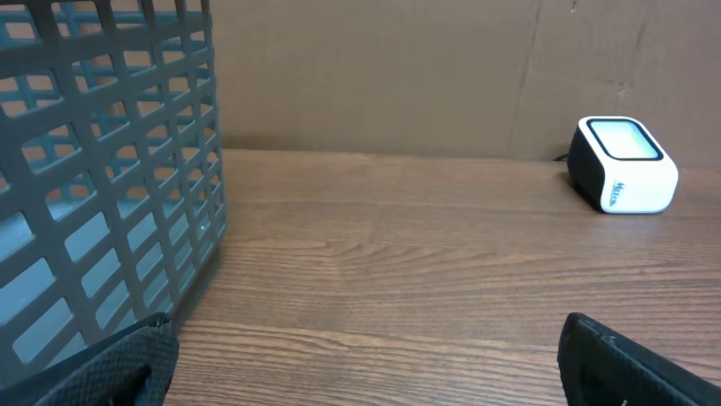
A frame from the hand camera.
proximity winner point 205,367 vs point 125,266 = point 125,266
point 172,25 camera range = 8.9 inches
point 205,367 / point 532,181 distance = 18.8 inches
